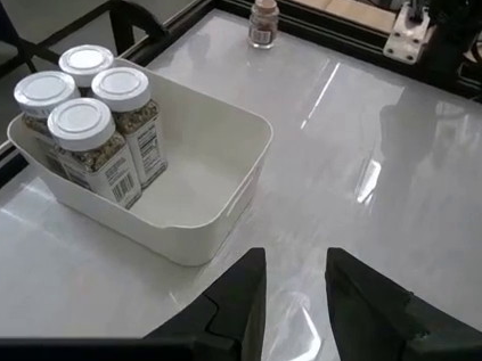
**In the camera's view, would moving the gripper a little to the right bring it sideways nearer to the white-topped spice jar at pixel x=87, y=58?**
No.

**Would the white-topped spice jar survive a crop that discards everything to the left of the gripper?**
No.

